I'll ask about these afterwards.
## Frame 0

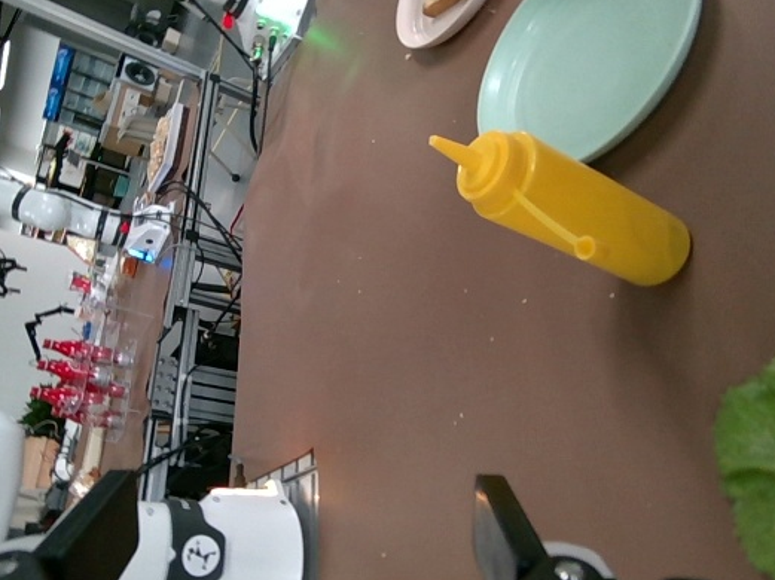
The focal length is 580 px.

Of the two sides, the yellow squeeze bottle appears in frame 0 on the right.
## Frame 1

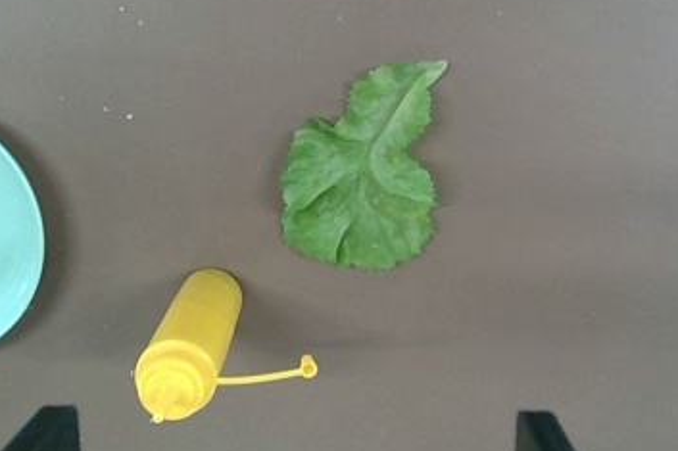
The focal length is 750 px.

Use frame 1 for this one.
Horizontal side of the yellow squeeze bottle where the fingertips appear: right
